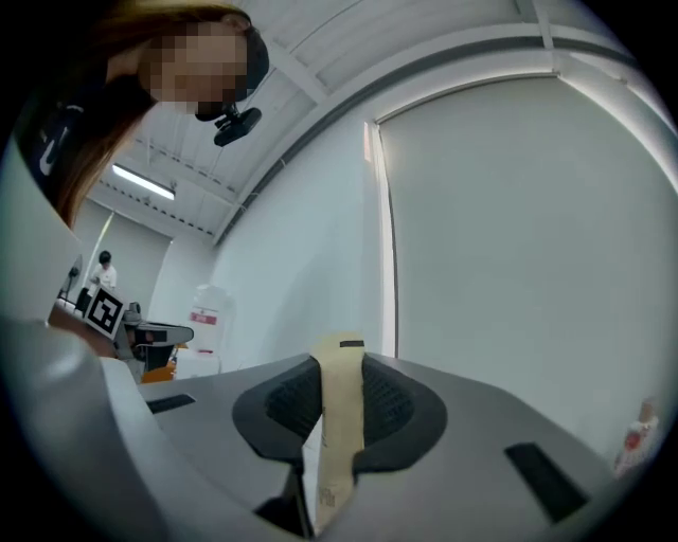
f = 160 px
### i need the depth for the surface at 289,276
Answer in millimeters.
Approximately 703 mm

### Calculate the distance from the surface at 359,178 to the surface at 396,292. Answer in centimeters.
Approximately 48.9 cm

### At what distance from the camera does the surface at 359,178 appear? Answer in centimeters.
Approximately 61.7 cm

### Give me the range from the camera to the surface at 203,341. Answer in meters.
Approximately 0.939 m

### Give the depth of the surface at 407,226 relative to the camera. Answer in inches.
Approximately 23.8 in

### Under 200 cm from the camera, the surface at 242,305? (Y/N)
Y

